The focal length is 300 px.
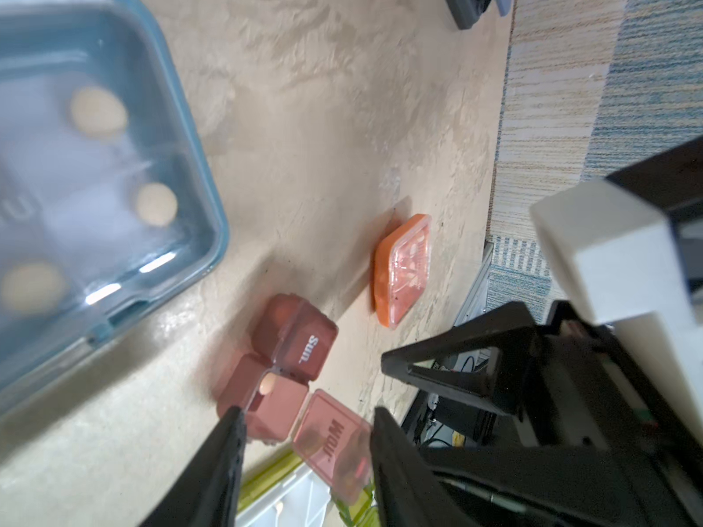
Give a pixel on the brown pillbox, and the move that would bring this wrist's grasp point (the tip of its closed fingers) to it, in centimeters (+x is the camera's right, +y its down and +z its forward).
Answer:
(291, 347), offset (-1.3, -1.5, 2.7)

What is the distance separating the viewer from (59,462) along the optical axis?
0.075m

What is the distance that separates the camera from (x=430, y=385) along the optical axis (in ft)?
0.626

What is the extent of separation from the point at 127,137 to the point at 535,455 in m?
0.166

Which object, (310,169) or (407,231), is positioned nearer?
(310,169)

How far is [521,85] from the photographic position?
47.1 centimetres

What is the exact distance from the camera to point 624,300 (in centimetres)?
9.3

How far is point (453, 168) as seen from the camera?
1.063ft

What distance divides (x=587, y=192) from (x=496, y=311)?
8.7 cm

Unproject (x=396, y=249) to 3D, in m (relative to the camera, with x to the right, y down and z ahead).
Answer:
(0.029, -0.009, 0.206)

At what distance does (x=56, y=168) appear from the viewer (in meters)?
0.057

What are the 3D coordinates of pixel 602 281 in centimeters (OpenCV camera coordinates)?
(6.7, 0.4, 9.1)

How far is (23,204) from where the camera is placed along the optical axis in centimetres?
5.4

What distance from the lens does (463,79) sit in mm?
291

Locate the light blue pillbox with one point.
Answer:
(39, 182)

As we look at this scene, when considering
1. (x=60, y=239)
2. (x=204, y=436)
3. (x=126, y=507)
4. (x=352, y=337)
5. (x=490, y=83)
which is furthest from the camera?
(x=490, y=83)

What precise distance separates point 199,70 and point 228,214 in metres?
0.045

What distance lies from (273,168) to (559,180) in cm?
53.7

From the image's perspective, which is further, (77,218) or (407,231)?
(407,231)
